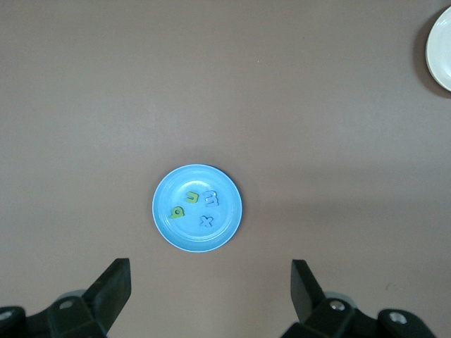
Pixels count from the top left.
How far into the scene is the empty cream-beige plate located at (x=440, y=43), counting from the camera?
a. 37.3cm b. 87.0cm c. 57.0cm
c
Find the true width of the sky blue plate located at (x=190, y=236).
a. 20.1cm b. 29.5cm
a
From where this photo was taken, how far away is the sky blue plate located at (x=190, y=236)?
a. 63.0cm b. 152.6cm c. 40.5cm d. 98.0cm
a
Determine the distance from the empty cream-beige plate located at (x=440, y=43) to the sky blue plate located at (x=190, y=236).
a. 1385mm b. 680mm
b
